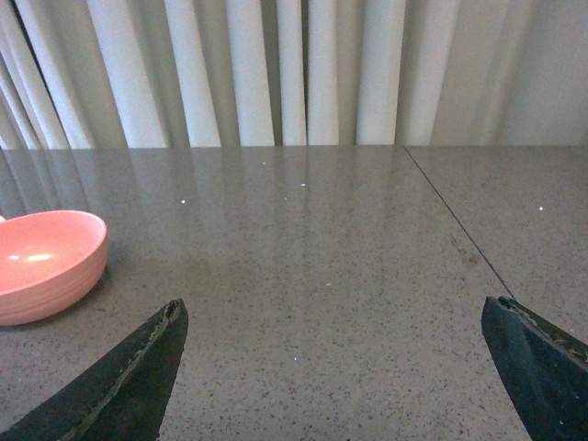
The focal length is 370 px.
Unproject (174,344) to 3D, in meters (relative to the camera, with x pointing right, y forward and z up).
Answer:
(-0.030, 0.090, -0.029)

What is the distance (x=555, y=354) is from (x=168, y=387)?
0.284 ft

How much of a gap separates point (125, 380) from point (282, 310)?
0.257 metres

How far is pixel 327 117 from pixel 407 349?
19.98 inches

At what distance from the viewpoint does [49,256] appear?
0.374 meters

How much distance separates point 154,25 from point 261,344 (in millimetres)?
607

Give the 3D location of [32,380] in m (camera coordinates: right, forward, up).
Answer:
(-0.190, 0.264, -0.113)

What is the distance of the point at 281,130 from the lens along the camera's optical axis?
2.369ft

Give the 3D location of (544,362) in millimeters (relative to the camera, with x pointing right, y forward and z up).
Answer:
(53, 77, -29)

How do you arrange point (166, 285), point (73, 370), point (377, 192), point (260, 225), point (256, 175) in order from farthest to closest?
point (256, 175), point (377, 192), point (260, 225), point (166, 285), point (73, 370)

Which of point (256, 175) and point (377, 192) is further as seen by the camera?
point (256, 175)

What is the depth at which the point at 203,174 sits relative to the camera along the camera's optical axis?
598 millimetres

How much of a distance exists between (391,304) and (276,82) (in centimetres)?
49.7

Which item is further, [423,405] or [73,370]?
[73,370]

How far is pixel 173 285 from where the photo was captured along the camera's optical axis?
0.354 m

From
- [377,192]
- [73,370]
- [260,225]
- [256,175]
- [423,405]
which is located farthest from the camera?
[256,175]

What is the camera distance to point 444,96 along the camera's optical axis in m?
0.692

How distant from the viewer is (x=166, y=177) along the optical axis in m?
0.590

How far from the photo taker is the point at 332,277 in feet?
1.185

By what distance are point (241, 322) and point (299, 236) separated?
14.6 centimetres

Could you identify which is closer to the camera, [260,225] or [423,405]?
[423,405]

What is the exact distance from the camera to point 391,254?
0.392 m

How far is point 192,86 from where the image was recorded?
667 mm
